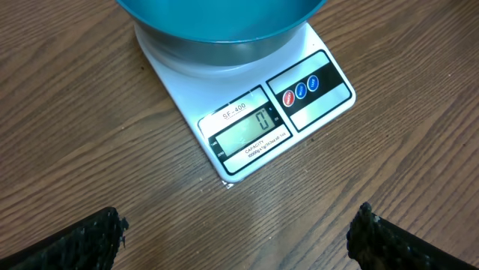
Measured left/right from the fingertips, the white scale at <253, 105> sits 1.2 centimeters right.
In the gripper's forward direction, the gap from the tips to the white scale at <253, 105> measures 13.7 centimeters.
